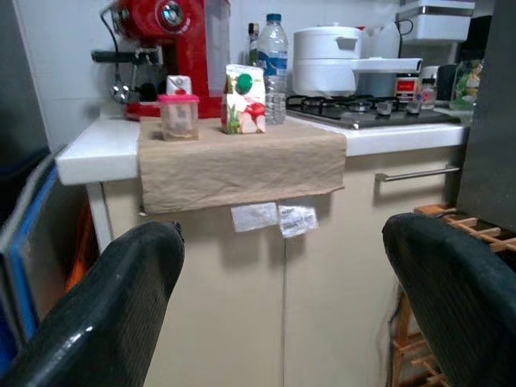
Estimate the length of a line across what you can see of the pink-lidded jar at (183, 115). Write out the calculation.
True span ≈ 5.4 cm
Edges: (160, 116), (197, 115)
Span in the image = √((197 − 160)² + (116 − 115)²) = 37 px
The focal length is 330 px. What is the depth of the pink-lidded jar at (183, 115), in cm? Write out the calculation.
Depth = focal length × true span / span in the image = 330 × 5.4 / 37 = 48.2 cm
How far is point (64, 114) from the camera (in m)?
0.822
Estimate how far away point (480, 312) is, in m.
0.062
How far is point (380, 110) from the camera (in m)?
0.643
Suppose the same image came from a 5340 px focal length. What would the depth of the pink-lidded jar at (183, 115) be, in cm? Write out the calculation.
Depth = focal length × true span / span in the image = 5340 × 5.4 / 37 = 779.4 cm
